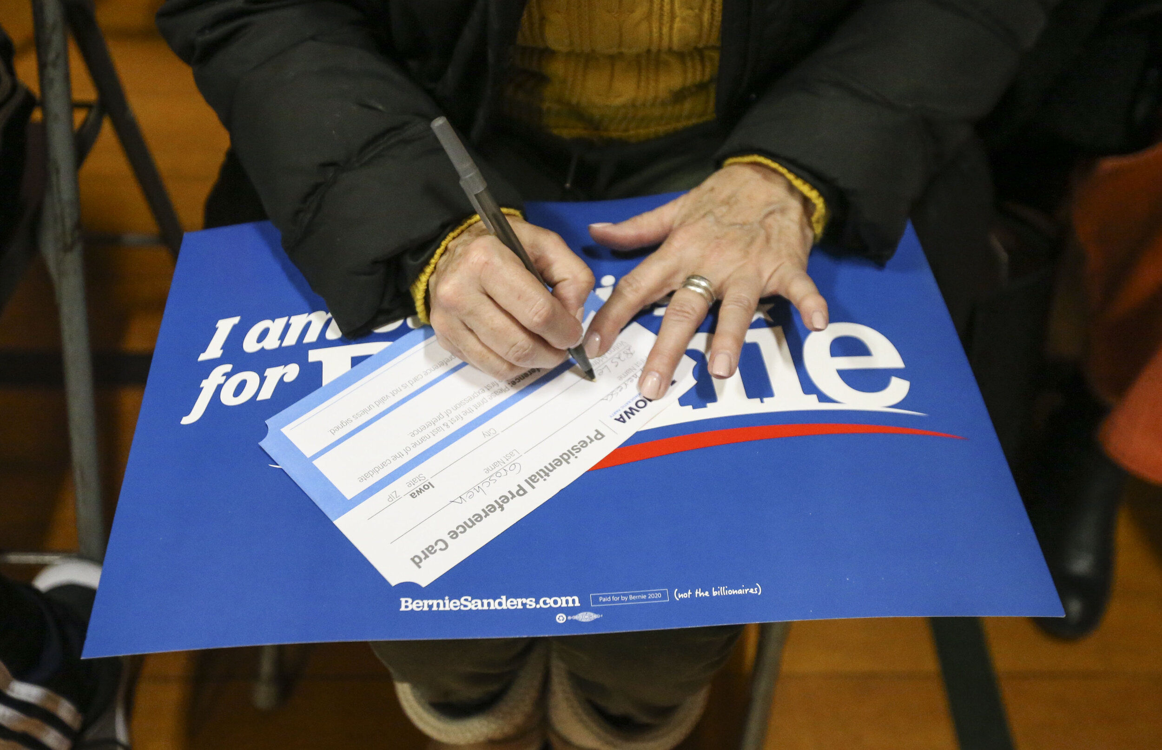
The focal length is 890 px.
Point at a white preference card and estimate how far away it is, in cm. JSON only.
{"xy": [453, 445], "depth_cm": 41.0}
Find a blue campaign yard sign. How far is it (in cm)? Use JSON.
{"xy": [622, 538], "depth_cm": 38.4}
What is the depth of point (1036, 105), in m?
0.598
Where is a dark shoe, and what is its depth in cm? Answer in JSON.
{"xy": [1076, 510], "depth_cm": 72.3}
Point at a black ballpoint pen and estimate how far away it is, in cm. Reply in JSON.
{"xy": [493, 213], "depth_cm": 40.6}
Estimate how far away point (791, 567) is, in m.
0.375
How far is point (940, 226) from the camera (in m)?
0.548
